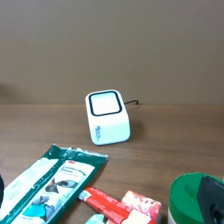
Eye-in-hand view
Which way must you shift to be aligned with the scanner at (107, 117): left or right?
The scanner at (107, 117)? right.
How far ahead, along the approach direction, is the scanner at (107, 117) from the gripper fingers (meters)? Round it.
That'd be 0.32 m.
